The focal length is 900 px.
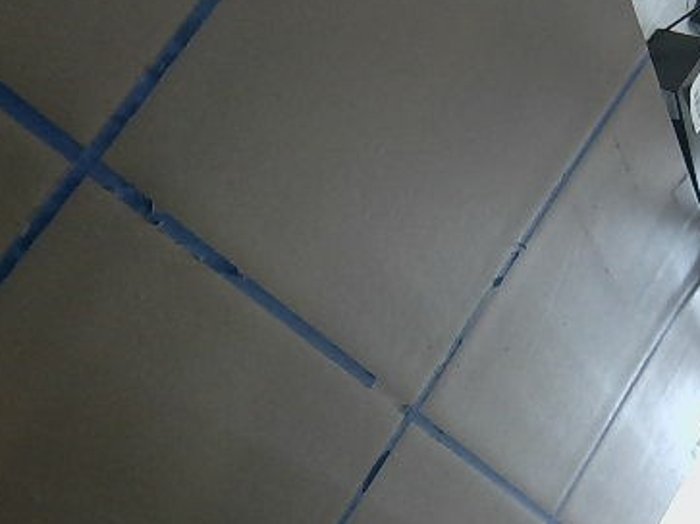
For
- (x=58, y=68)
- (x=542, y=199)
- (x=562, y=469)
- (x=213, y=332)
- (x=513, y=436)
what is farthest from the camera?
(x=562, y=469)

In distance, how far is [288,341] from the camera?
2.008 ft

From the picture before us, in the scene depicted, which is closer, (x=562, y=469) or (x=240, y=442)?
(x=240, y=442)

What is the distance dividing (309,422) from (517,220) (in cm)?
25.4

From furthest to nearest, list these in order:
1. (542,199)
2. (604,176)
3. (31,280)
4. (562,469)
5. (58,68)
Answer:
(562,469) → (604,176) → (542,199) → (31,280) → (58,68)

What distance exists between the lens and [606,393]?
3.438ft

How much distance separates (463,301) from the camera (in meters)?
0.751

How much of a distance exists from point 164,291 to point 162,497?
147mm

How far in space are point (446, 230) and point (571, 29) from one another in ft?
0.642

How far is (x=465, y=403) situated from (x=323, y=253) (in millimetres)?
279

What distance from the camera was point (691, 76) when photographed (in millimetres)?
981

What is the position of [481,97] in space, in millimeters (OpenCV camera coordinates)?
(98, -123, 664)

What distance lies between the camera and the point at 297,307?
607mm

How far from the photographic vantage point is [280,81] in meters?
0.524

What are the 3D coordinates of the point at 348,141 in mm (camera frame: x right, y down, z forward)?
(-1, -78, 581)

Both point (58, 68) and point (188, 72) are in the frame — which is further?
point (188, 72)

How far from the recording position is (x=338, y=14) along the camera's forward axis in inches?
21.06

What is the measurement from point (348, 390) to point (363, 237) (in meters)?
0.125

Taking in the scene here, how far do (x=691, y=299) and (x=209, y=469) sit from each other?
0.761 m

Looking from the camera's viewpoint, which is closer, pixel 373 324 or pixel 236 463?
pixel 236 463

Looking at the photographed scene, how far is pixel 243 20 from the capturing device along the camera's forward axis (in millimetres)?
489

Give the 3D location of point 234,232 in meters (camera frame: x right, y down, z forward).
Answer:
(-0.069, -0.018, 0.542)

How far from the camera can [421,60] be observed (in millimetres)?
602
